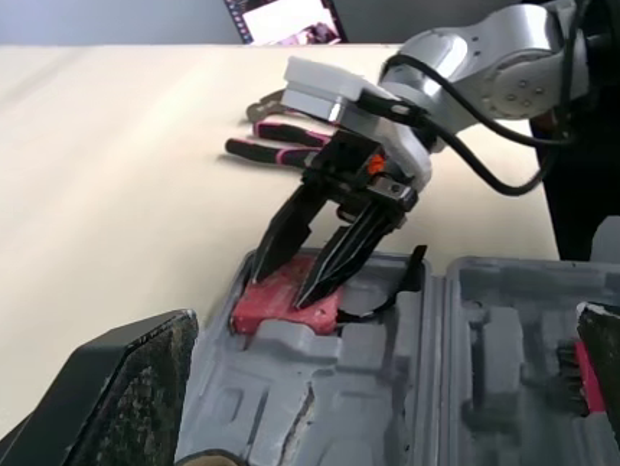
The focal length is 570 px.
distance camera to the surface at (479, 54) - 317 millimetres
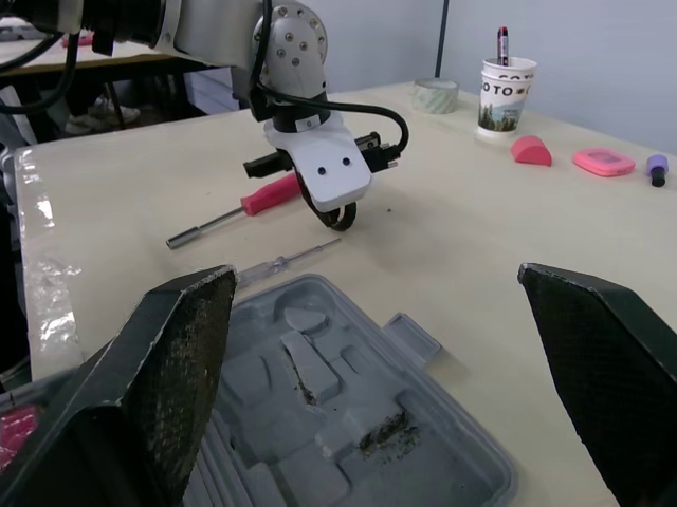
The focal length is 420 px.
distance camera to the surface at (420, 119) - 686 millimetres
